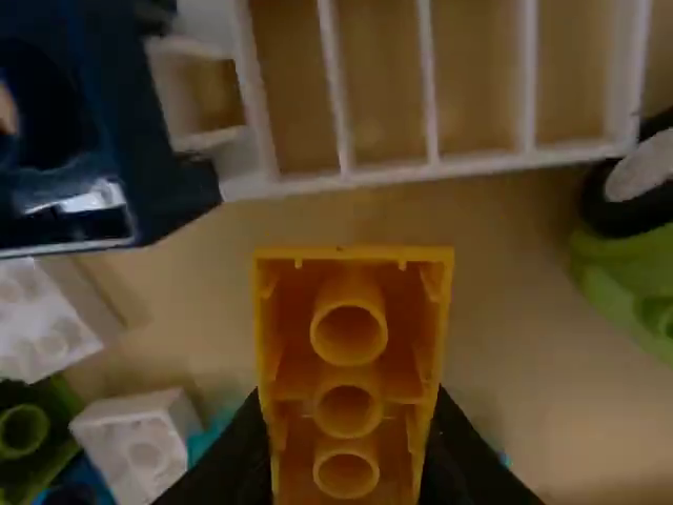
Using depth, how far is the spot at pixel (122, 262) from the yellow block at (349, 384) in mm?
around 73 mm
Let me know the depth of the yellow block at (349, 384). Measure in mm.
around 72 mm
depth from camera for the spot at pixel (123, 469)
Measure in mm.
around 122 mm
